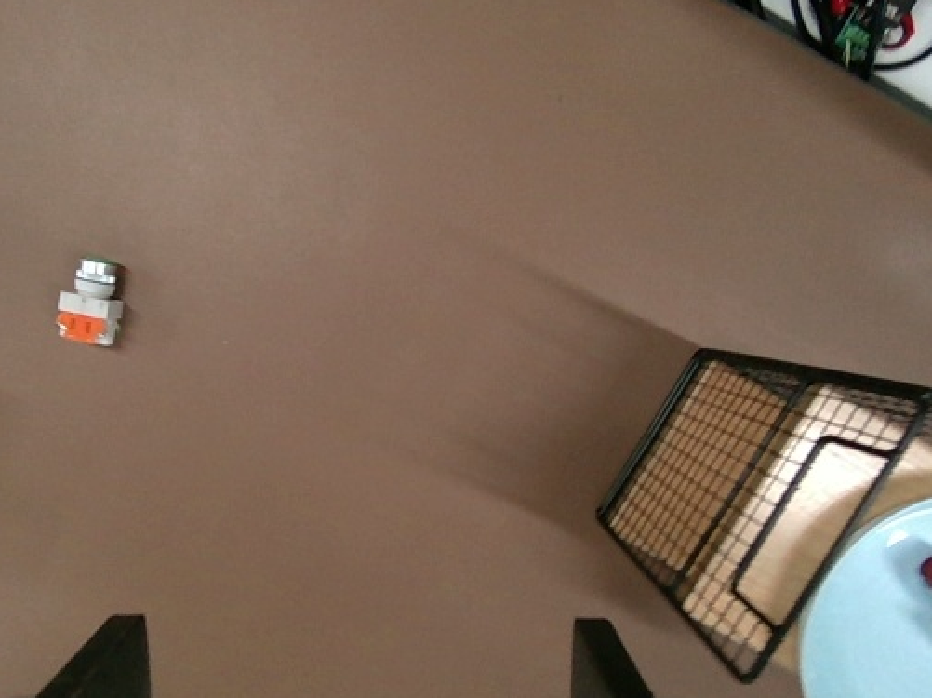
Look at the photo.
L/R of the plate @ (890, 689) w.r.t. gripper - right
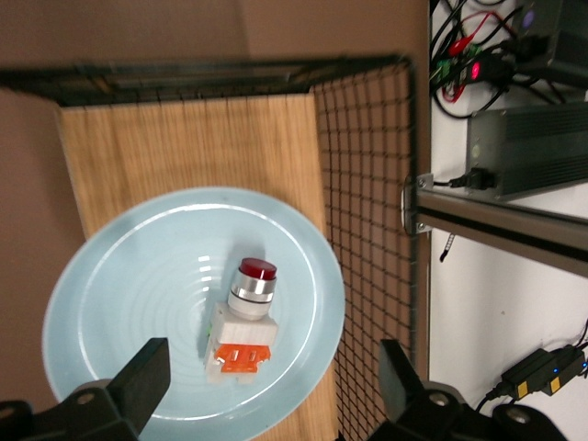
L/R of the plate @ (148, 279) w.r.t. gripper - left
